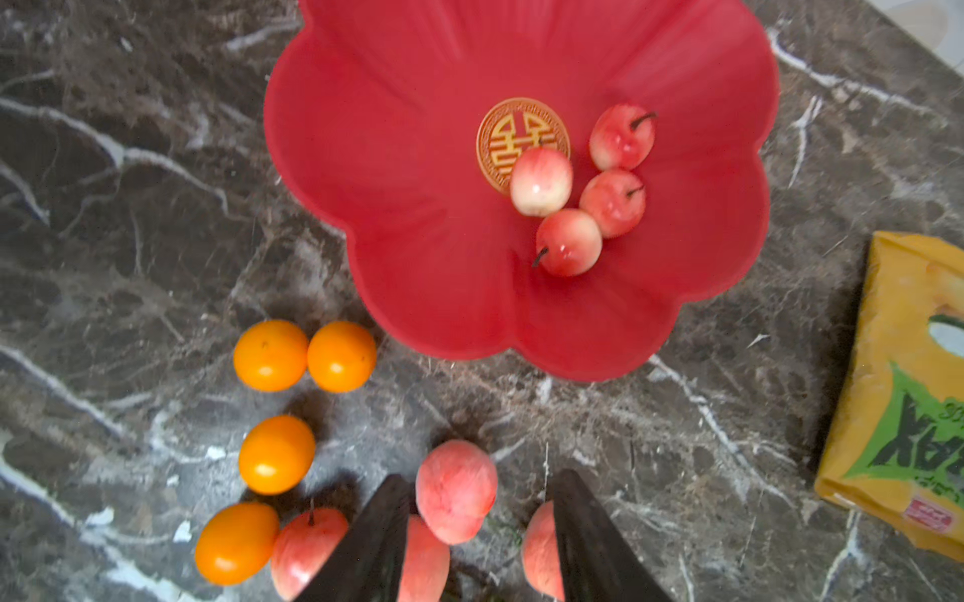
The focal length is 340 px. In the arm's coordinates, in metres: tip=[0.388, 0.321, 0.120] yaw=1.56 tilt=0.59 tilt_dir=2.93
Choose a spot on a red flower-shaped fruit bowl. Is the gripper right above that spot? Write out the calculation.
Red flower-shaped fruit bowl: at (386, 132)
Going straight down, the gripper lands at: (459, 413)
Offset right in the picture: about -0.044 m
Offset up in the picture: about 0.147 m
Picture right, in the arm's axes = (cos(yaw), sin(yaw)) = (cos(1.56), sin(1.56)) = (0.011, 1.000)
Picture up, in the arm's axes = (-sin(yaw), cos(yaw)) = (-1.000, 0.011)
Move = offset right * picture right + offset up * picture up = -0.044 * (0.011, 1.000) + 0.147 * (-1.000, 0.011) = (-0.147, -0.042) m
New position = tip + move = (0.388, 0.321) + (-0.147, -0.042) = (0.241, 0.279) m
Distance to move = sqrt((-0.147)^2 + (-0.042)^2) = 0.153 m
Lined up (within 0.02 m)? 0.153 >= 0.02, so no
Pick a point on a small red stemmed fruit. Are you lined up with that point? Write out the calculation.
Small red stemmed fruit: at (567, 235)
Going straight down, the gripper lands at: (459, 413)
Offset right in the picture: about 0.054 m
Offset up in the picture: about 0.093 m
Picture right, in the arm's axes = (cos(yaw), sin(yaw)) = (cos(1.56), sin(1.56)) = (0.011, 1.000)
Picture up, in the arm's axes = (-sin(yaw), cos(yaw)) = (-1.000, 0.011)
Move = offset right * picture right + offset up * picture up = 0.054 * (0.011, 1.000) + 0.093 * (-1.000, 0.011) = (-0.092, 0.055) m
New position = tip + move = (0.388, 0.321) + (-0.092, 0.055) = (0.296, 0.376) m
Distance to move = sqrt((-0.092)^2 + 0.055^2) = 0.107 m
Lined up (within 0.02 m)? 0.107 >= 0.02, so no
